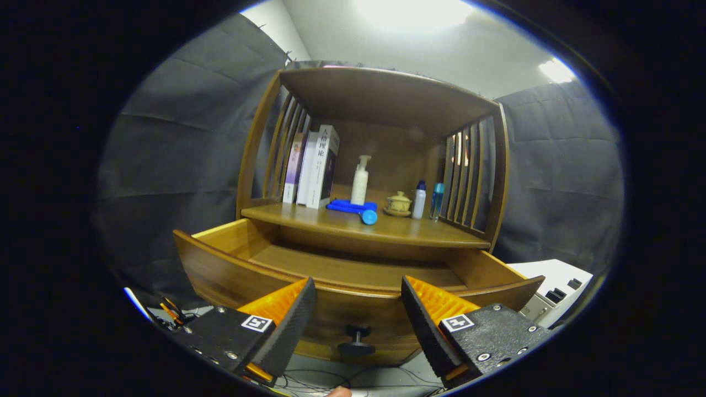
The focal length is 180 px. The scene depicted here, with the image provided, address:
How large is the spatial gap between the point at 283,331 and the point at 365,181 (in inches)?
20.00

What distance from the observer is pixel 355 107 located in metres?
0.49

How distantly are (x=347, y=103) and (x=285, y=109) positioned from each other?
0.19m

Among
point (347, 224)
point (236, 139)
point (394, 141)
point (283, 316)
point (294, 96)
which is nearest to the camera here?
point (283, 316)

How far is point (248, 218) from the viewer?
1.051ft

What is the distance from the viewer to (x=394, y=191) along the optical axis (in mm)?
646

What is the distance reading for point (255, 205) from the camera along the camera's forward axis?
1.218 ft

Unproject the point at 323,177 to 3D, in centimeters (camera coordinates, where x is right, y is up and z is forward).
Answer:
(-9.3, 8.8, 48.3)

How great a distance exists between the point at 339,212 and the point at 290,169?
0.20 meters

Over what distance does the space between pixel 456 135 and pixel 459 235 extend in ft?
1.35

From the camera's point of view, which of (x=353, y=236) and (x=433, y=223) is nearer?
(x=353, y=236)

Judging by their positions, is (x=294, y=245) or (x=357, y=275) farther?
(x=294, y=245)

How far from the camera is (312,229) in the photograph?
1.008 feet

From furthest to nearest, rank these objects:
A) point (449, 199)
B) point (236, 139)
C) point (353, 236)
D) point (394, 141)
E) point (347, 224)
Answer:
point (236, 139), point (394, 141), point (449, 199), point (347, 224), point (353, 236)

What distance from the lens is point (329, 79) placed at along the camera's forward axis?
32.7cm

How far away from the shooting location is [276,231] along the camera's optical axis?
431mm

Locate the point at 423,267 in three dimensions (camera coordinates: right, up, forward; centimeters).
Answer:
(16.2, -17.5, 40.0)

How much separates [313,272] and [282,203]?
9.92 inches

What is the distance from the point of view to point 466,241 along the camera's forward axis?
1.003 feet

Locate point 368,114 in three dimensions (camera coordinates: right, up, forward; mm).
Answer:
(37, 353, 536)

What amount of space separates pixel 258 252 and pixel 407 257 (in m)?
0.37

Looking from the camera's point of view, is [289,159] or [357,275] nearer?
[357,275]

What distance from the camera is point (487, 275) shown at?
9.69 inches
